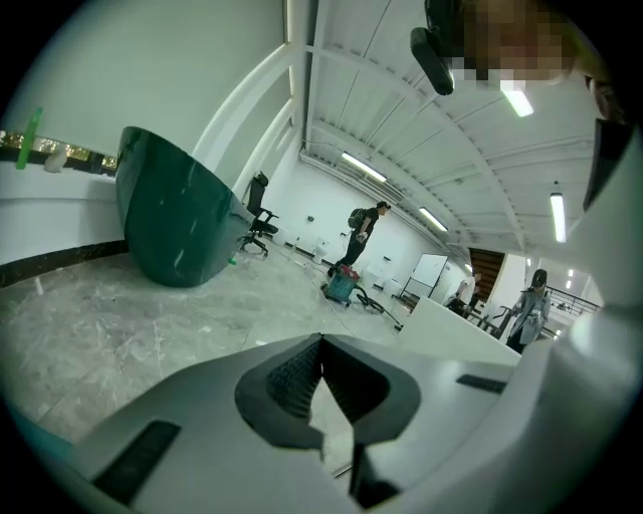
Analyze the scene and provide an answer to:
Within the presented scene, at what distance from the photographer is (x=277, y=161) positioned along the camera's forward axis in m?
2.744

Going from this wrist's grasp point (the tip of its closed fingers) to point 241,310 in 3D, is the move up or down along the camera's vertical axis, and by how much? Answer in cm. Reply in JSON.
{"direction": "down", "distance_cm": 26.4}

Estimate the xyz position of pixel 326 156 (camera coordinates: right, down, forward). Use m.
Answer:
(0.200, -2.970, 3.826)

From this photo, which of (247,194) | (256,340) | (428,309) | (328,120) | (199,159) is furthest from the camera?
(328,120)

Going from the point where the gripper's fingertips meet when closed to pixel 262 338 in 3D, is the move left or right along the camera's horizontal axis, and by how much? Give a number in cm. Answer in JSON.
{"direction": "left", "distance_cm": 31.1}

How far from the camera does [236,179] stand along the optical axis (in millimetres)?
1954

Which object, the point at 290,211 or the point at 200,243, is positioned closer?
the point at 200,243

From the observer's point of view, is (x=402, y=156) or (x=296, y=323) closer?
(x=296, y=323)

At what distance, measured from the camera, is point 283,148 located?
269.7cm

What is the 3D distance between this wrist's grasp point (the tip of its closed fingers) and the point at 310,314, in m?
1.230

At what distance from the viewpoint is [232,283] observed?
1.105 meters

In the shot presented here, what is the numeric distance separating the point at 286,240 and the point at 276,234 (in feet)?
1.166

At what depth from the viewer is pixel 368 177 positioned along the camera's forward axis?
3.802 m

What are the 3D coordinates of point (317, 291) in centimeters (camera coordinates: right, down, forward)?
(-1.3, 40.8, 192.8)

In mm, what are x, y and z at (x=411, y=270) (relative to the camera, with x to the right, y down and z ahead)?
(3394, 385, 5072)

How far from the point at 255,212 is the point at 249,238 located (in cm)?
41.8

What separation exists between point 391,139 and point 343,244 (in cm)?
307.9

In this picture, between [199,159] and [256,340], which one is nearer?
[256,340]

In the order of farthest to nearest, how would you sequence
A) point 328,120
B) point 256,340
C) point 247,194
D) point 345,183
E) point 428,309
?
point 345,183 > point 328,120 > point 247,194 > point 428,309 > point 256,340

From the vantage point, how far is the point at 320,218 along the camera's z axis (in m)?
4.433

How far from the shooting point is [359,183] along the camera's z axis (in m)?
3.964

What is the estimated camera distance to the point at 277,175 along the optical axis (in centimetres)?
305.3

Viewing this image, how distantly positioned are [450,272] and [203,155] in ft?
24.402

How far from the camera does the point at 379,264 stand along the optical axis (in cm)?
492.2

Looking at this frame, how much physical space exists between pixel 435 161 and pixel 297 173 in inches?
136.87

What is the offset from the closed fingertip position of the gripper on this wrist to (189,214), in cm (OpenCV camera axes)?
(-53.2, -23.9, 38.1)

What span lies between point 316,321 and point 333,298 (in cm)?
75.9
